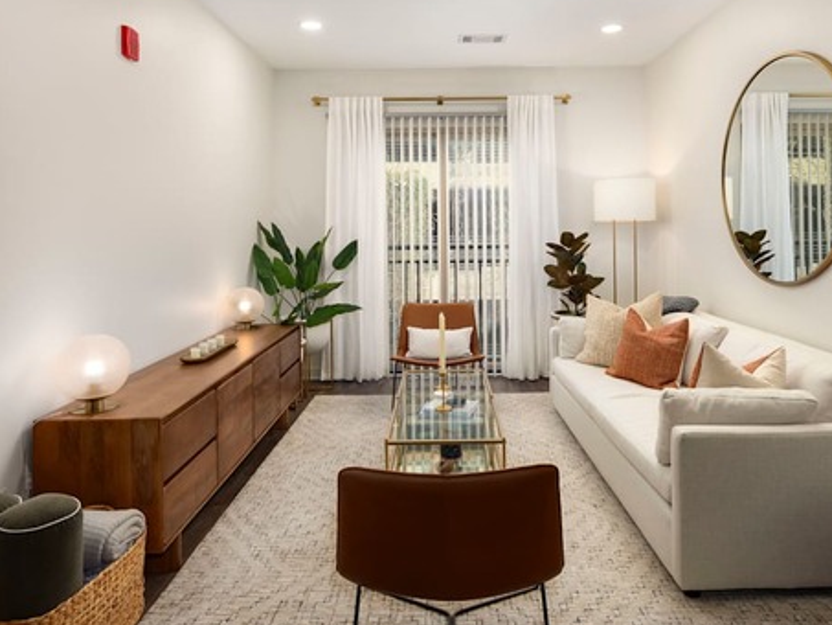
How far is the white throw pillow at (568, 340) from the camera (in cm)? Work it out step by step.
Opposite edges: (570, 316), (570, 358)
Real size ≈ 29.1 cm
Size in the image = 358 - 316 = 42 px
Focal length ≈ 700 px
Distance = focal length × real size / size in the image = 700 × 29.1 / 42 = 485.0 cm
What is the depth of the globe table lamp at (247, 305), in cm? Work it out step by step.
Opposite edges: (247, 286), (247, 328)
Real size ≈ 28.1 cm
Size in the image = 328 - 286 = 42 px
Distance = focal length × real size / size in the image = 700 × 28.1 / 42 = 468.3 cm
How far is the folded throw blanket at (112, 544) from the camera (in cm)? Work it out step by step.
Opposite edges: (94, 508), (94, 575)
Real size ≈ 20.7 cm
Size in the image = 575 - 508 = 67 px
Distance = focal length × real size / size in the image = 700 × 20.7 / 67 = 216.3 cm
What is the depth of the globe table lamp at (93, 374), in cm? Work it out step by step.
Opposite edges: (93, 334), (93, 414)
Real size ≈ 28.6 cm
Size in the image = 414 - 334 = 80 px
Distance = focal length × real size / size in the image = 700 × 28.6 / 80 = 250.2 cm
